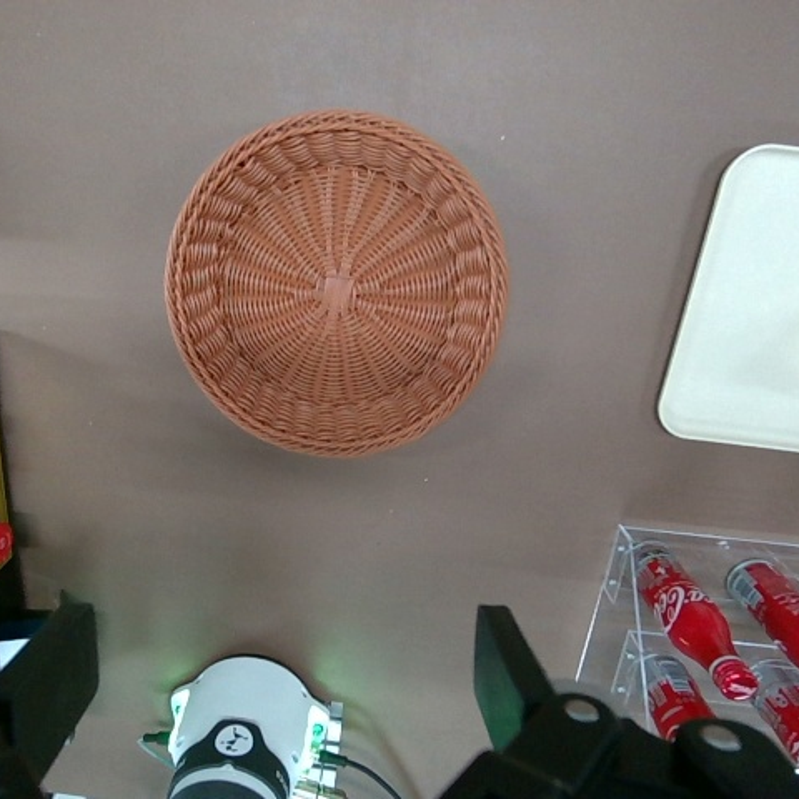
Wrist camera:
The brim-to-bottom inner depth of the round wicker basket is 44 millimeters.
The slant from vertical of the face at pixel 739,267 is 90°.
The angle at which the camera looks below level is 72°.
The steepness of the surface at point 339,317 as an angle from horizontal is 2°.
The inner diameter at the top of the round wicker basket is 276 millimeters.
